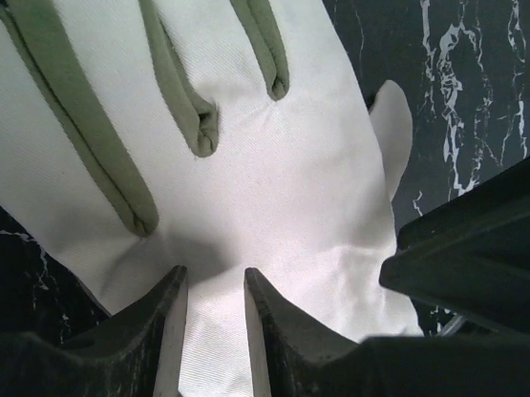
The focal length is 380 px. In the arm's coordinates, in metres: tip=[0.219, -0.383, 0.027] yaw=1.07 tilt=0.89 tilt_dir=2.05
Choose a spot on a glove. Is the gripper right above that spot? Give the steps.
Glove: at (155, 134)
Where the gripper would land: (208, 272)
Error right in the image ≈ -0.025 m
Error up in the image ≈ 0.054 m
Image right, in the arm's axes = (cos(yaw), sin(yaw)) = (cos(1.07), sin(1.07)) = (0.480, 0.877)
Image up, in the arm's axes = (-sin(yaw), cos(yaw)) = (-0.877, 0.480)
Move = error right × image right + error up × image up = -0.025 × (0.480, 0.877) + 0.054 × (-0.877, 0.480) = (-0.059, 0.004) m
Goal = tip + move = (0.219, -0.383) + (-0.059, 0.004) = (0.160, -0.379) m
Length of the move = √((-0.059)² + 0.004²) = 0.059 m
Lined up (within 0.02 m)? 0.059 ≥ 0.02, so no
